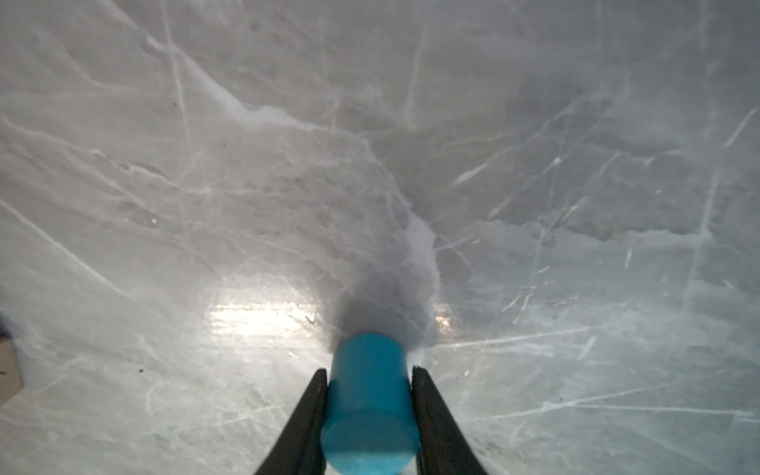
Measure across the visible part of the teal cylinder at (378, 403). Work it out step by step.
True size ≈ 2.5 cm
Edges: (327, 403), (411, 403)
Apparent size = 411 − 327 = 84 px
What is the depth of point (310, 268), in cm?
9.6
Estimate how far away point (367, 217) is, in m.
0.09
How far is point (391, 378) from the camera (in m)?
0.08
